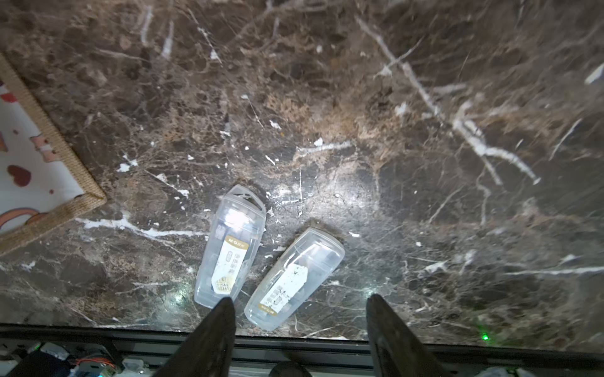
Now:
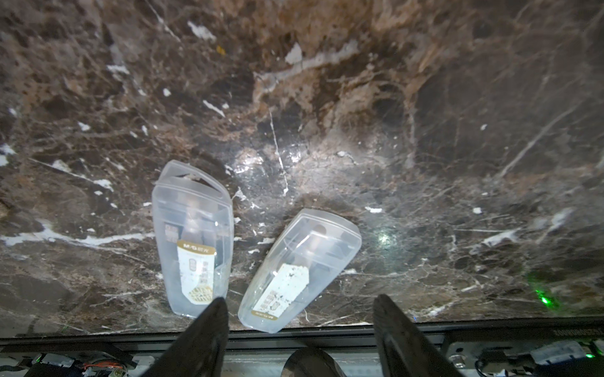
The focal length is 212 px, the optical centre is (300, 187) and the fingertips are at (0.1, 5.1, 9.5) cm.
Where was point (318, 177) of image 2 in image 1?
[322, 208]
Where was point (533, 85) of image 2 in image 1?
[437, 174]
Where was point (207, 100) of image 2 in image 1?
[267, 155]
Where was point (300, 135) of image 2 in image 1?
[315, 181]
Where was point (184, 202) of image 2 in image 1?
[238, 210]
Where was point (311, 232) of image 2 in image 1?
[313, 242]
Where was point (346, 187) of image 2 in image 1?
[338, 216]
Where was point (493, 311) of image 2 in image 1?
[441, 335]
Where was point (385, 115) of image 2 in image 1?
[362, 178]
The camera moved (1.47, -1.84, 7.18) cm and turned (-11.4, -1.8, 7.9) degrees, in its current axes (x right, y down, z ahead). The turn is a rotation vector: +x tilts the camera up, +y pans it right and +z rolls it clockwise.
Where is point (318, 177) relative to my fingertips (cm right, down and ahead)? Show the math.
Same point in image 1: (322, 208)
Lens distortion: small, but non-square pixels can throw off triangulation
Depth ≈ 11.5 cm
Right of the camera = (x − centre x) × depth / focal length = (318 − 300) × 11.5 / 212 = 1.0 cm
Down from the camera = (y − centre y) × depth / focal length = (177 − 187) × 11.5 / 212 = -0.5 cm
From the fingertips = (right, down, depth) − fingertips = (1.0, -0.5, 11.5) − (0.1, 5.1, 9.5) = (0.9, -5.6, 2.0) cm
Would closing now pinch that exact spot? no
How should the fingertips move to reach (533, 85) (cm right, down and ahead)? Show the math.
Same point in image 1: (437, 174)
Lens distortion: small
Corrected for the turn = (437, 174) rotated by (11.4, 1.8, -7.9) degrees = (446, 109)
Parallax in x = 446 − 533 = -87 px
Pixels from centre = 446 − 300 = 146 px
Depth = (focal length × move right − pixels from centre × move ahead) / parallax = (212 × 1.47 − 146 × 7.18) / (-87) = (311.64 − 1048.28) / (-87) = -736.64 / (-87) = 8.5 cm
Right of the camera ≈ 9.4 cm
Down from the camera ≈ -3.8 cm
From the fingertips = (right, down, depth) − fingertips = (9.4, -3.8, 8.5) − (0.1, 5.1, 9.5) = (9.3, -8.9, -1.0) cm
Would closing now pinch that exact spot? no
